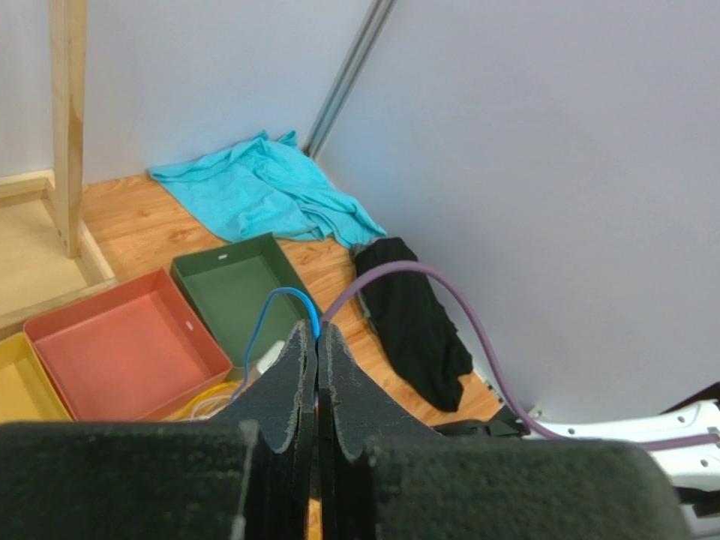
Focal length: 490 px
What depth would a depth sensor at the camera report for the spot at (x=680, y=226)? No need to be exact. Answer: 69 centimetres
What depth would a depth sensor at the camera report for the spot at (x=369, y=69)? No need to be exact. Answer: 97 centimetres
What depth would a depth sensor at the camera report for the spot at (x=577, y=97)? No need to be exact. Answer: 73 centimetres
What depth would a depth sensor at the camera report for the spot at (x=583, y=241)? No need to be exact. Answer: 79 centimetres
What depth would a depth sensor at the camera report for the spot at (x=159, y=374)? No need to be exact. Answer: 66 centimetres
